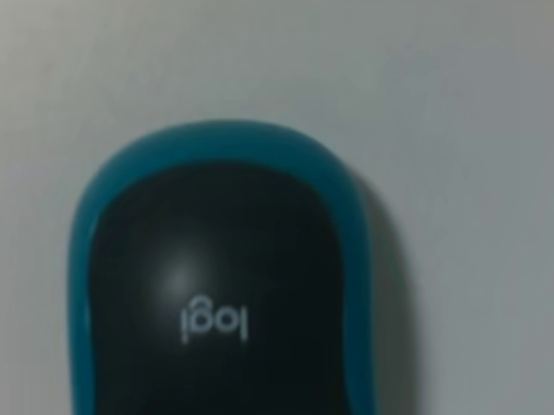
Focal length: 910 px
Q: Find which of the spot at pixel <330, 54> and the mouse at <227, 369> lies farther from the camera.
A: the spot at pixel <330, 54>
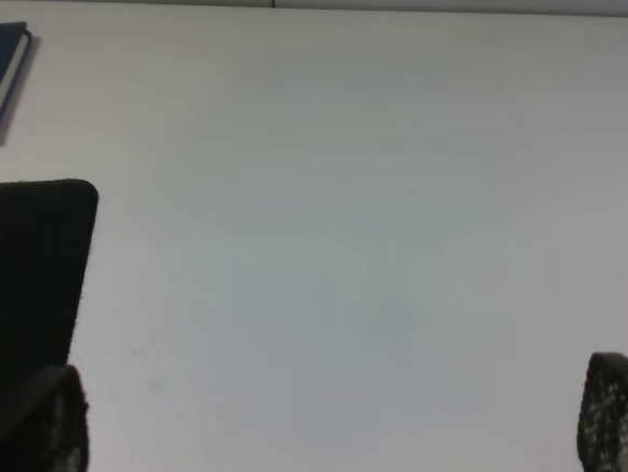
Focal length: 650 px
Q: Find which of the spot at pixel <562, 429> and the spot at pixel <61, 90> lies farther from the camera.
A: the spot at pixel <61, 90>
